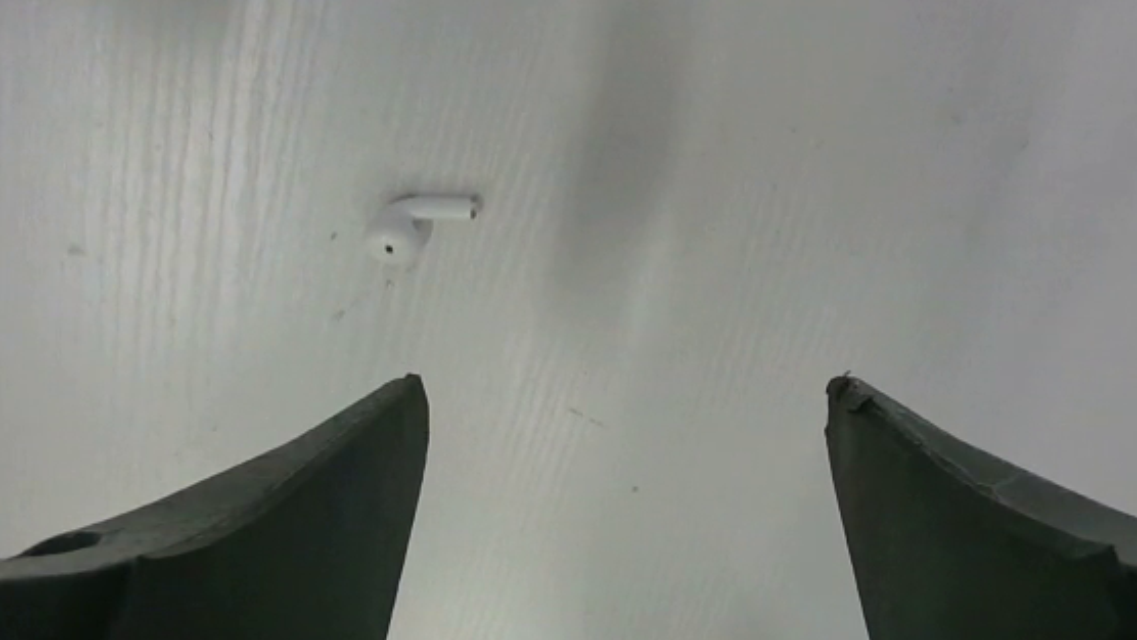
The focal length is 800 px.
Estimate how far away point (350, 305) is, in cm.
23.7
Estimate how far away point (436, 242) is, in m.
0.234
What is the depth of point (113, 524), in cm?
8.3
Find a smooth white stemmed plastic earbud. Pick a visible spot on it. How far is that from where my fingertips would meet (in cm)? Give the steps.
Where the fingertips would meet: at (626, 393), depth ≈ 14.9 cm
Smooth white stemmed plastic earbud: at (401, 227), depth ≈ 23.1 cm
Forward = object depth − fingertip depth = 23.1 − 14.9 = 8.2 cm
Right of the fingertips ≈ -6.6 cm
Down from the fingertips ≈ -3.9 cm
Total distance = √(forward² + right² + down²) = √(8.2² + (-6.6)² + (-3.9)²) = 11.2 cm
